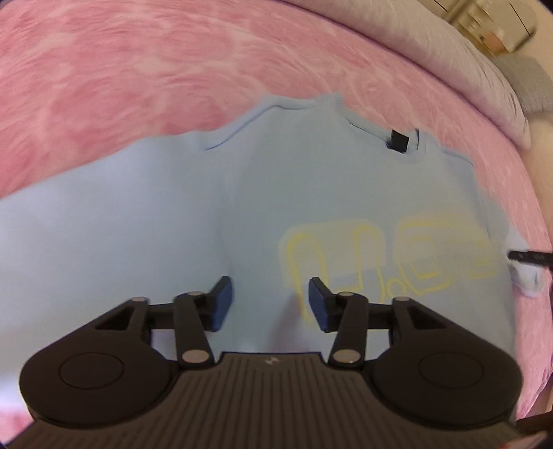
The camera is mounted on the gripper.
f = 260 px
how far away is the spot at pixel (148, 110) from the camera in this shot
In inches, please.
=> Roughly 7.9 in.
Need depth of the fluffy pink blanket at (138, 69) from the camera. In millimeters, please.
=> Estimated at 213 mm.
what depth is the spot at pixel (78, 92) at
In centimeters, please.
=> Roughly 17.9 cm from the viewpoint.
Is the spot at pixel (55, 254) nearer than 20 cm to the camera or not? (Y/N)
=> Y.
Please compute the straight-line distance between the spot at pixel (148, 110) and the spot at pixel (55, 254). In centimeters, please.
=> Looks like 14.7 cm.
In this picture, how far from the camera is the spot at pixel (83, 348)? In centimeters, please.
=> It's about 5.3 cm away.
